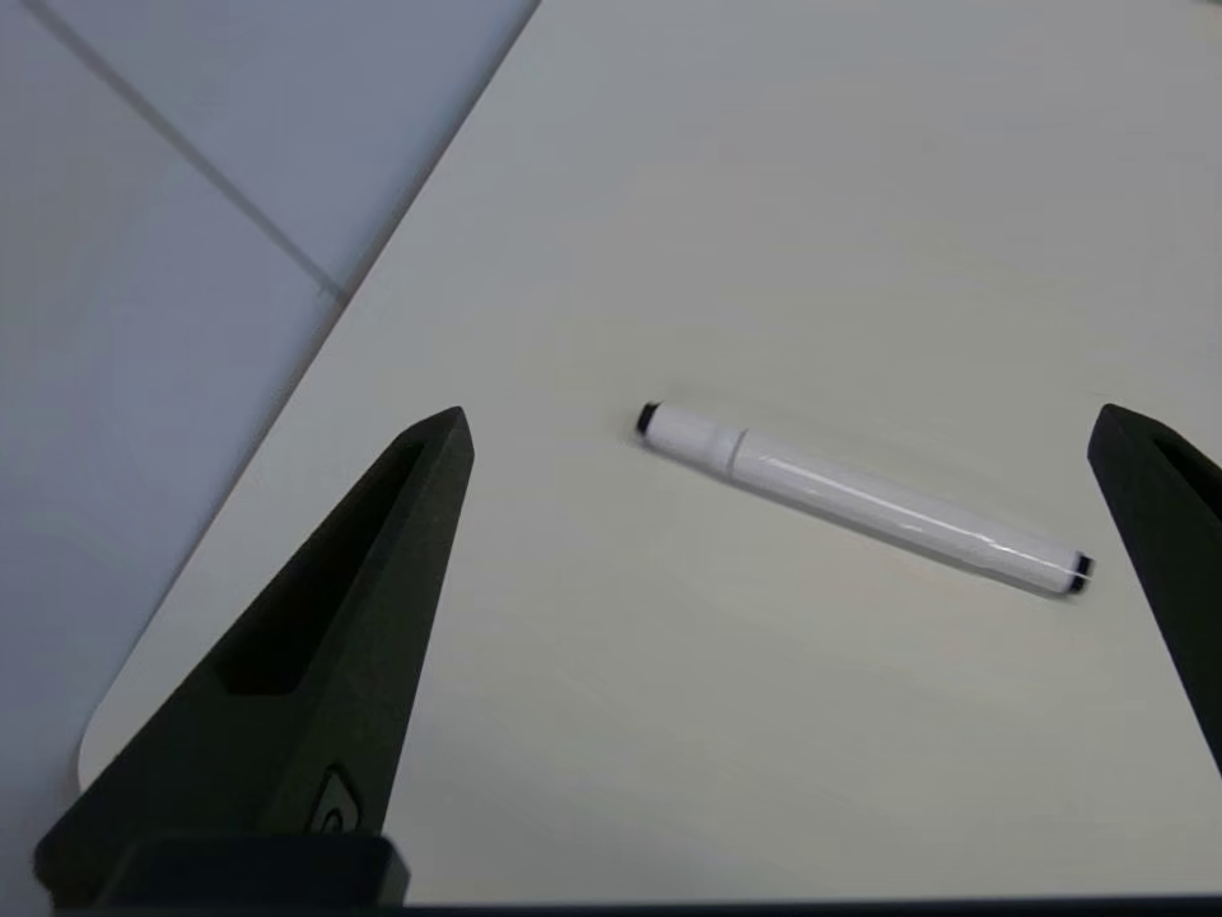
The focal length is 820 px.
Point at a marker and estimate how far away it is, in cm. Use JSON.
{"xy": [732, 454], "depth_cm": 29.0}
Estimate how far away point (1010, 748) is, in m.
0.249
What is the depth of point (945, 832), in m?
0.242
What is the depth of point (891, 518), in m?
0.275
